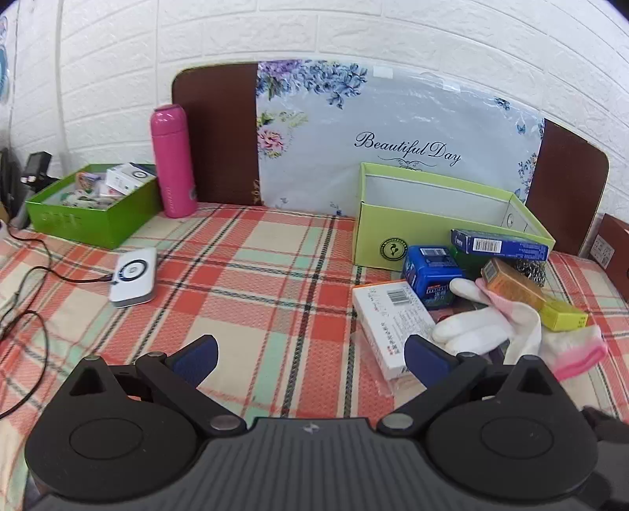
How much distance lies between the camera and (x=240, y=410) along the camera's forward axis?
21.6 centimetres

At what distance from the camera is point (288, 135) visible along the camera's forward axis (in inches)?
16.90

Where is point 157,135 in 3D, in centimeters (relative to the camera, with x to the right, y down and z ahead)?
(-24.2, -20.7, 38.5)

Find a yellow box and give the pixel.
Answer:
[562,314]

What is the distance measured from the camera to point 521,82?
0.320m

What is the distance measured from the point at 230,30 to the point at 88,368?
1.677 ft

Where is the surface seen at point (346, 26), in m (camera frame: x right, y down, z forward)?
(0.056, -0.367, 0.333)

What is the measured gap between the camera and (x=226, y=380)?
0.782 ft

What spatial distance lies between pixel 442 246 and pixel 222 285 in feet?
0.875

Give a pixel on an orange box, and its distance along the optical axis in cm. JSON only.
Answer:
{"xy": [510, 284], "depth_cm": 24.2}

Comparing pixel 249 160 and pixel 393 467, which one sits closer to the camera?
pixel 393 467

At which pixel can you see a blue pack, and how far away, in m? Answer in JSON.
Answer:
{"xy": [431, 275], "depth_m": 0.287}

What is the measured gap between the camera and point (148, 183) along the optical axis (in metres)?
0.432

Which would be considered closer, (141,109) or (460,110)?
(460,110)

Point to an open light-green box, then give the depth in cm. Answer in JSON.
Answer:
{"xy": [432, 219], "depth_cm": 31.1}

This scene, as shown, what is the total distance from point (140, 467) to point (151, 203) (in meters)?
0.507

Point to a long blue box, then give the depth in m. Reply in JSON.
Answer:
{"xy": [499, 243], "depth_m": 0.256}

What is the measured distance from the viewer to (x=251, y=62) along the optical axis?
1.230ft

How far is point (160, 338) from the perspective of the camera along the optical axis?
0.264m

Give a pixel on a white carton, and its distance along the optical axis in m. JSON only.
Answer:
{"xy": [389, 326], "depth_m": 0.263}

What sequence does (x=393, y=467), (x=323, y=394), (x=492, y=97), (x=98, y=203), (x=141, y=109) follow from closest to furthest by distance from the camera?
(x=393, y=467) → (x=323, y=394) → (x=492, y=97) → (x=98, y=203) → (x=141, y=109)

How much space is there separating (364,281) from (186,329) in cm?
21.2

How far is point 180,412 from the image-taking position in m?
0.064
